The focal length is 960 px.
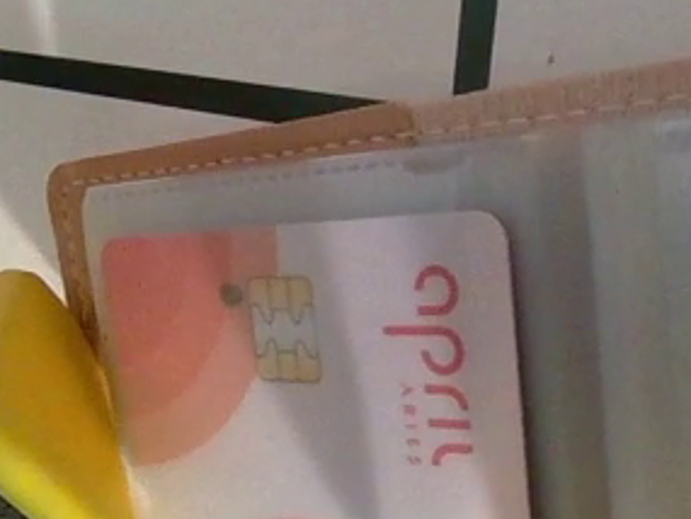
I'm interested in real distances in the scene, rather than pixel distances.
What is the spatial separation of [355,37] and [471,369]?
38 mm

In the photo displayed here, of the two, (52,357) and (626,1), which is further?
(52,357)

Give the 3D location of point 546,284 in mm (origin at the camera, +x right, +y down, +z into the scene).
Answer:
(17, 2, 82)

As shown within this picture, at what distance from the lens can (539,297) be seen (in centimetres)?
8.2

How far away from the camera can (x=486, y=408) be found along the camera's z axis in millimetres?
85

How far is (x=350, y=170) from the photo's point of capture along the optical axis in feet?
0.310

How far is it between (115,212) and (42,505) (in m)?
0.035

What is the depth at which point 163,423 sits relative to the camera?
11.1 cm

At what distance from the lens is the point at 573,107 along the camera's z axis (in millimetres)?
84

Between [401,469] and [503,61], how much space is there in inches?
1.58

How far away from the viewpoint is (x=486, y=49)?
93mm

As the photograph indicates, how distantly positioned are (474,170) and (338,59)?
2.5 cm

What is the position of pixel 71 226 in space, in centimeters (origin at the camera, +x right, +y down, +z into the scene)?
(-3.4, -0.4, 12.7)

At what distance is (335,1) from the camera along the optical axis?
103mm

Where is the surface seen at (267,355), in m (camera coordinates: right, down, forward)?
(-0.008, 0.010, 0.099)

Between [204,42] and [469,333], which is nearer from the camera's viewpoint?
[469,333]

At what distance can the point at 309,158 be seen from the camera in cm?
10.2

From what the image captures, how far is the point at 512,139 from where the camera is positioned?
85 mm
